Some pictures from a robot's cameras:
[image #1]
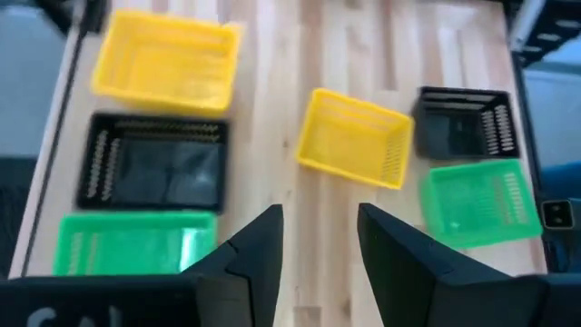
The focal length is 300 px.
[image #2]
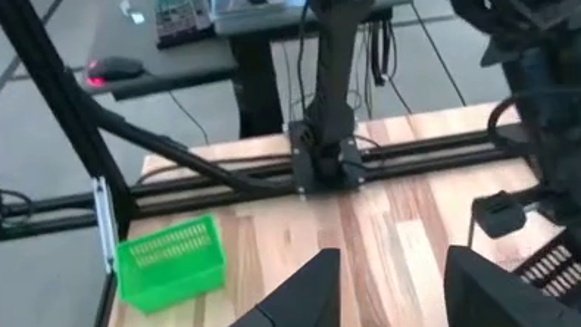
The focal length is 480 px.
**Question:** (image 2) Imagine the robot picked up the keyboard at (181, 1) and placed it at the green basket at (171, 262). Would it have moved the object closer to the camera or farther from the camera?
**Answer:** closer

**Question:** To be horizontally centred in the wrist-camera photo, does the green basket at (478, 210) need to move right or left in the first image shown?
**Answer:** left

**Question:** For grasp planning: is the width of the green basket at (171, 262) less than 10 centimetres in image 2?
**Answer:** no

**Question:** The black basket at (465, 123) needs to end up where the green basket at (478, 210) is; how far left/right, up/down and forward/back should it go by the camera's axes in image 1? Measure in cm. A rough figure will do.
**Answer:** right: 0 centimetres, then down: 14 centimetres, then back: 3 centimetres

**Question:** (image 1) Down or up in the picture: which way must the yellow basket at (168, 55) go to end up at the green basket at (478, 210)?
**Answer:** down

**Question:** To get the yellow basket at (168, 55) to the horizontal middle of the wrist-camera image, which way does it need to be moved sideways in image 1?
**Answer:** right

